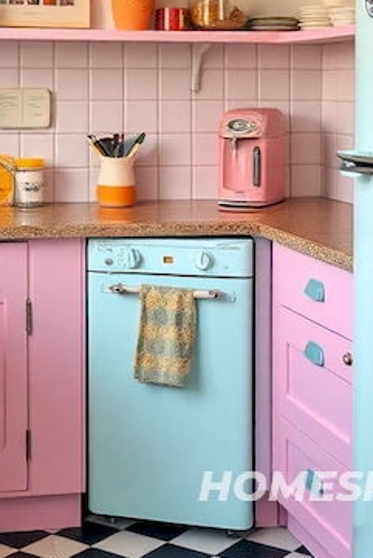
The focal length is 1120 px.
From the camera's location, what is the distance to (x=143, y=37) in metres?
3.42

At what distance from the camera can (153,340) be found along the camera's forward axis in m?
3.11

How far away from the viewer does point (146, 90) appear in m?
3.67

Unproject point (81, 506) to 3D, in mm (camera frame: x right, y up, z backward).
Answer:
(-302, -640, -3287)

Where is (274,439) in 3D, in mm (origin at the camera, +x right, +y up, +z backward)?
(239, -436, -3198)

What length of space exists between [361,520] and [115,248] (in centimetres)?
100

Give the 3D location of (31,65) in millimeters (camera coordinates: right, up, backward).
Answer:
(-499, 687, -3560)

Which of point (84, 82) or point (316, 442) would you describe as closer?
point (316, 442)

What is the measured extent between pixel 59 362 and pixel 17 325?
16cm

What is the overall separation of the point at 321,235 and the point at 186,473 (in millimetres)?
769

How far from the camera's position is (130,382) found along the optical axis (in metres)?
3.16

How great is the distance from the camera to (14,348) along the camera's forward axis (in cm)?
312

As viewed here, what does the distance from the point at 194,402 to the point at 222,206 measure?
2.21 ft

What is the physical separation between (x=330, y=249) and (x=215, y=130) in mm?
1142

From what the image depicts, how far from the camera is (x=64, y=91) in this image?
3.60m

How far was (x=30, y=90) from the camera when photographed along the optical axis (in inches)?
140

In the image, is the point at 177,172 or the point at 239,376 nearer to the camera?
the point at 239,376

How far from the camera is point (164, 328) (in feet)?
10.2

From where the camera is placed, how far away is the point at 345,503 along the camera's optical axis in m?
2.76

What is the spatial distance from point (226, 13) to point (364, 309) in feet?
4.72

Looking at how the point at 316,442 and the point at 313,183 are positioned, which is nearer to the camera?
the point at 316,442
